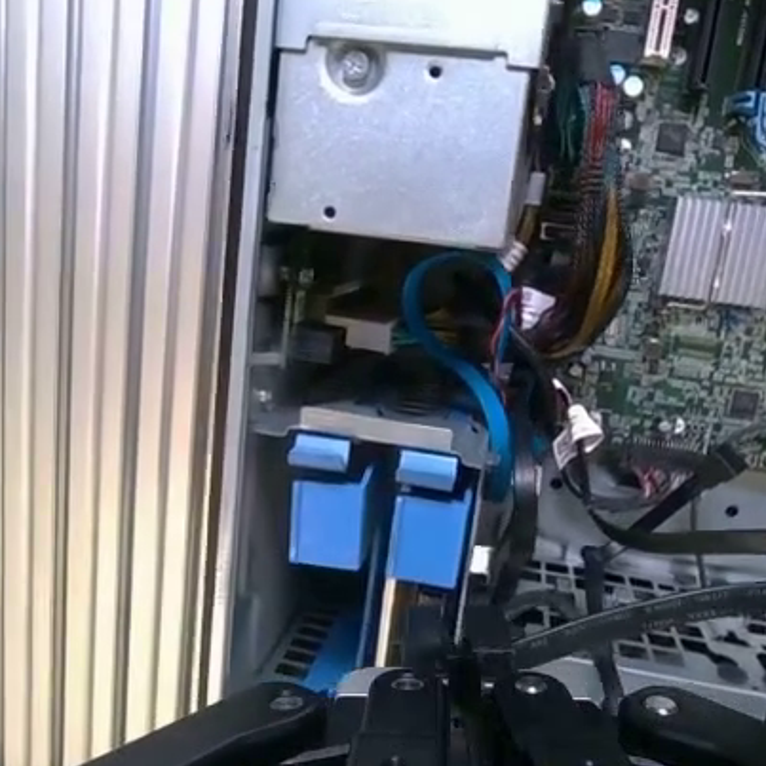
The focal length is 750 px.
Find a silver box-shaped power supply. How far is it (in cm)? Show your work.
Position in the image: (409, 37)
Edge pixels: (279, 74), (529, 94)
Size in the image = sqrt((529 - 279)**2 + (94 - 74)**2) = 251 px
Real size ~ 6.2 cm
Distance = focal length * real size / size in the image = 750 * 6.2 / 251 = 18.5 cm
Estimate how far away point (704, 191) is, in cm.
30.9
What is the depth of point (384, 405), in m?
0.23
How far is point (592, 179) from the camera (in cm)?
24.5
